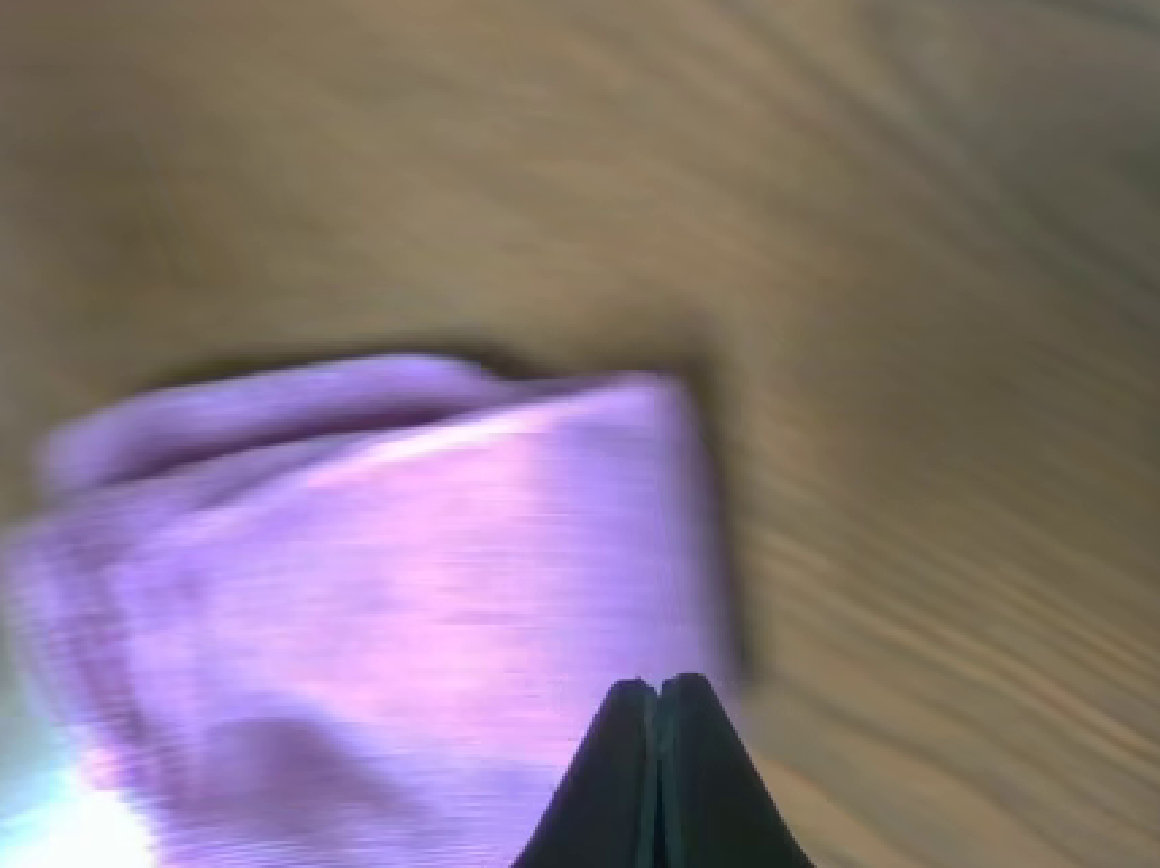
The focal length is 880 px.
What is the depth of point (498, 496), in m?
0.223
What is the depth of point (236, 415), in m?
0.226
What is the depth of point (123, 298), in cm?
23.2
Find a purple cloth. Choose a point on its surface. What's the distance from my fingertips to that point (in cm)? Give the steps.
Where the fingertips would meet: at (644, 743), depth: about 9.5 cm
Purple cloth: at (358, 561), depth: about 21.8 cm
Forward = object depth - fingertip depth = 21.8 - 9.5 = 12.3 cm
Right of the fingertips: about -7.2 cm
Down from the fingertips: about 0.0 cm
Straight-line distance = sqrt(forward^2 + right^2 + down^2) = sqrt(12.3^2 + (-7.2)^2 + 0.0^2) = 14.3 cm
